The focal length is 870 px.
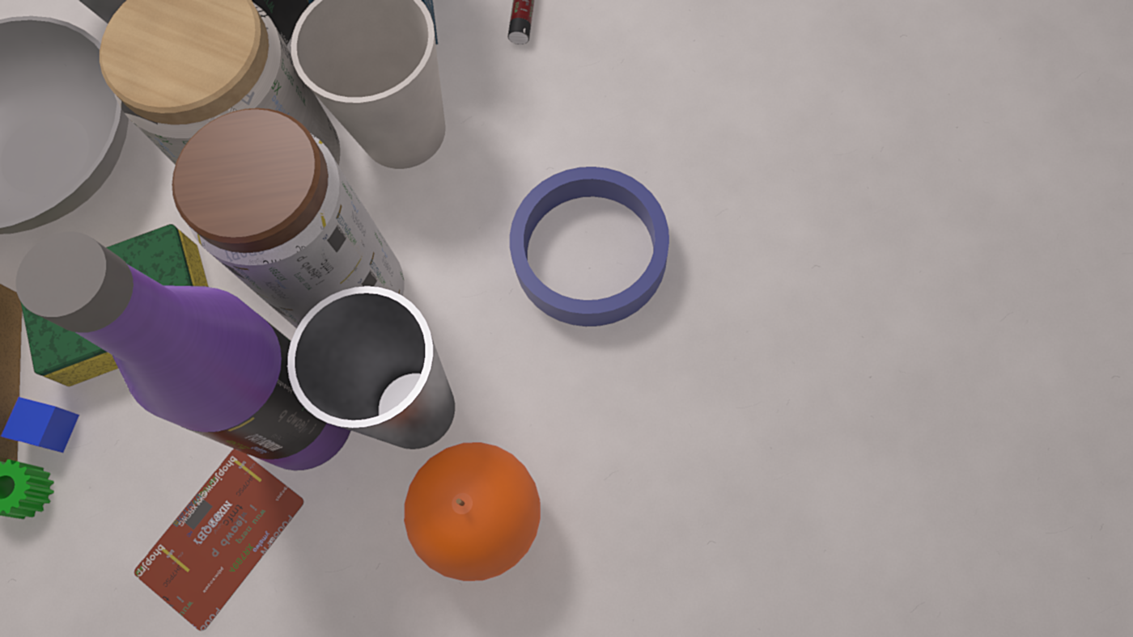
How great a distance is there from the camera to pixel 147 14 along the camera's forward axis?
442 mm

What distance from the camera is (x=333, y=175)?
1.309 ft

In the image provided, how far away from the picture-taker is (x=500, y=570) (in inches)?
17.06

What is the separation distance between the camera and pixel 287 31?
581 millimetres

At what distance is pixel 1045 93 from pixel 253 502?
1.754 feet

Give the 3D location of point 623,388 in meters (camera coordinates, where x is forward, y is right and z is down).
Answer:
(0.500, 0.033, 0.040)

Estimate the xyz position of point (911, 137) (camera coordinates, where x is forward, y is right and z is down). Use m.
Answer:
(0.539, 0.213, -0.112)

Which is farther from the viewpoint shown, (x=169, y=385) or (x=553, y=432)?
(x=553, y=432)

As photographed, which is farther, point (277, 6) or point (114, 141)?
point (277, 6)

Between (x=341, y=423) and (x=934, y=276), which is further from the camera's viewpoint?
(x=934, y=276)

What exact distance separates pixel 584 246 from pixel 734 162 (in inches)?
4.23

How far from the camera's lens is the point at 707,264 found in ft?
1.708

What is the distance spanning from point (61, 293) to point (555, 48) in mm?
371

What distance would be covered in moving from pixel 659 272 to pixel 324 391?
0.638ft

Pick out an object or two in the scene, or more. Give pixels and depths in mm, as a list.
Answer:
- jar [279, 212]: 375 mm

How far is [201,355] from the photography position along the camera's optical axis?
344mm

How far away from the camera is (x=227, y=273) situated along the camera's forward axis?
536 mm

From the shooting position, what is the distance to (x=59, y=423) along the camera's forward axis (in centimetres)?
49.7
